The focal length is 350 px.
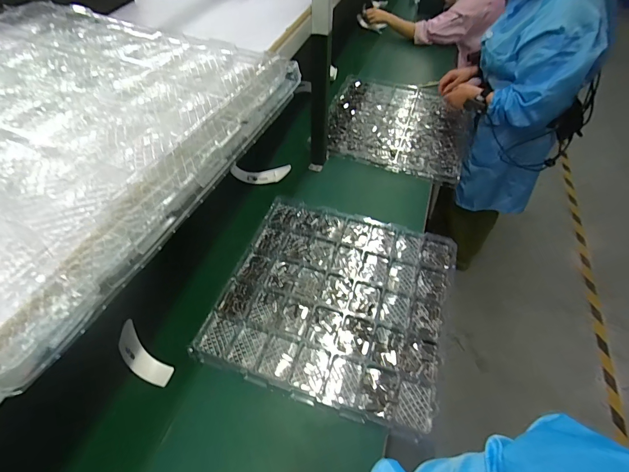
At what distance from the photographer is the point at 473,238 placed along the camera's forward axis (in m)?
1.555

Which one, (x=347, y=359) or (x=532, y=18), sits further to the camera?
(x=532, y=18)

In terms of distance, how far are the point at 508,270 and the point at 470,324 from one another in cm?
32.4

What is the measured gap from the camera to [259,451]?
637 millimetres

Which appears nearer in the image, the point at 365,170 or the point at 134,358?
the point at 134,358

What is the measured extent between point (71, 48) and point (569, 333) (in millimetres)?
1881

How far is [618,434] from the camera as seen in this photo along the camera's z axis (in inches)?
52.09

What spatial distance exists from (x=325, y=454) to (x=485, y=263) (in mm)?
1293

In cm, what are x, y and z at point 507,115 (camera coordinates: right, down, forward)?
(57.2, -35.9, 102.6)

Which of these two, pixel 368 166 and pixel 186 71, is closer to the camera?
pixel 186 71

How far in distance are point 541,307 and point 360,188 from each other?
106.2cm

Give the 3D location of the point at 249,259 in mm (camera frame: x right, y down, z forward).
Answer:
(-164, 60, 876)

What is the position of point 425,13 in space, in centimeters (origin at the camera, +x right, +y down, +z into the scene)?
(64.6, -129.6, 201.3)

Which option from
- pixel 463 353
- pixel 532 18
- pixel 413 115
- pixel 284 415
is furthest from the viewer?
pixel 463 353

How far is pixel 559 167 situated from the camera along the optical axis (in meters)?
2.281

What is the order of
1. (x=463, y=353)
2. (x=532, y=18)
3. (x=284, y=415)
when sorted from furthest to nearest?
1. (x=463, y=353)
2. (x=532, y=18)
3. (x=284, y=415)

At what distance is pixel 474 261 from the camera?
5.450 feet

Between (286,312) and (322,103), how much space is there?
0.573m

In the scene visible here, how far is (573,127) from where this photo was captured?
3.659ft

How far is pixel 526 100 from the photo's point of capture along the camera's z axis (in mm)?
974

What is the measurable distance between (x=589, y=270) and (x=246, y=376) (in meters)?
1.904

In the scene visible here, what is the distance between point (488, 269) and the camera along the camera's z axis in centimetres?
160.9

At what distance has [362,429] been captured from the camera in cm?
64.4
